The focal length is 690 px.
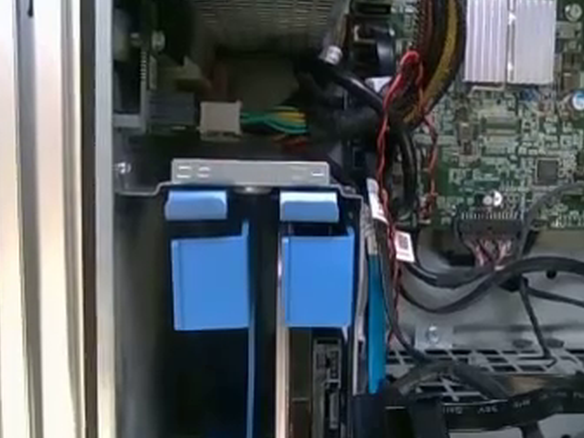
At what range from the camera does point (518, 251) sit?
1.075ft

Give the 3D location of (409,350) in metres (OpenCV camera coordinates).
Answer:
(0.058, 0.064, 0.336)

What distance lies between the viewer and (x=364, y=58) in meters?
0.32

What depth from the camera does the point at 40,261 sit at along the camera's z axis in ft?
1.15

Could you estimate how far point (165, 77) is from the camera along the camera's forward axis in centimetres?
22.4

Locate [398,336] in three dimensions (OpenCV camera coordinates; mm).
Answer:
(52, 56, 329)

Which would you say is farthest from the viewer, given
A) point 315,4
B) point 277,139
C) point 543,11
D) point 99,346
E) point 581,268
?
point 581,268

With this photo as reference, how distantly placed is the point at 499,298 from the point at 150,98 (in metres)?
0.22

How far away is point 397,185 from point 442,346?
10.5cm

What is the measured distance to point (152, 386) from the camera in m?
0.26

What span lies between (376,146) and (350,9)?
7.9 cm

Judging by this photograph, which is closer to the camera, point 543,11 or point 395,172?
point 395,172

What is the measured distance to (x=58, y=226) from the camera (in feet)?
1.15

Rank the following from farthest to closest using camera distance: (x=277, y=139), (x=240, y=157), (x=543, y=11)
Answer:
(x=543, y=11) > (x=277, y=139) > (x=240, y=157)

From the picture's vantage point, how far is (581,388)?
277 millimetres

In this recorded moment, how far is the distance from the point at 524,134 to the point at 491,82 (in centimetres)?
3.1

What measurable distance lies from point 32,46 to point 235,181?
7.87 inches

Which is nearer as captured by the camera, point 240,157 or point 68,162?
point 240,157

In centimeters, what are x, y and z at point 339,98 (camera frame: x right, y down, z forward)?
(2.0, -4.9, 27.8)

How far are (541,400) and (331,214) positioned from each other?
133mm

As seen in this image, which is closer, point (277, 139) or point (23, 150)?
point (277, 139)

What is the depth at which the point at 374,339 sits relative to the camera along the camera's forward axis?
0.866 feet

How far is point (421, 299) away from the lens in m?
0.35
